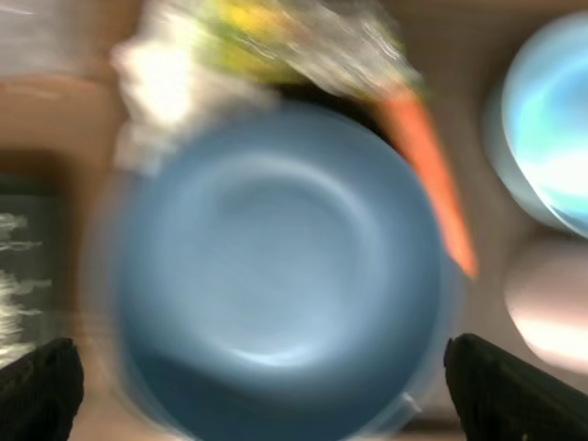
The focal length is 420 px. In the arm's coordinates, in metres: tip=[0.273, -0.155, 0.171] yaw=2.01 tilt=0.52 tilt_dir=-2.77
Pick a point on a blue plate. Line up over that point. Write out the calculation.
Blue plate: pixel (281, 307)
Where the gripper would land: (248, 280)
Gap right in the image ≈ 0.022 m
Gap up in the image ≈ -0.018 m
Image right, in the arm's axes = (cos(yaw), sin(yaw)) = (cos(2.01), sin(2.01)) = (-0.425, 0.905)
Image up, in the arm's axes = (-sin(yaw), cos(yaw)) = (-0.905, -0.425)
Move = gap right × image right + gap up × image up = 0.022 × (-0.425, 0.905) + (-0.018) × (-0.905, -0.425) = (0.007, 0.028) m
Target = tip + move = (0.273, -0.155) + (0.007, 0.028) = (0.280, -0.127) m
Length of the move = √(0.007² + 0.028²) = 0.029 m
Lined up to begin with (within 0.02 m)? 0.029 ≥ 0.02, so no
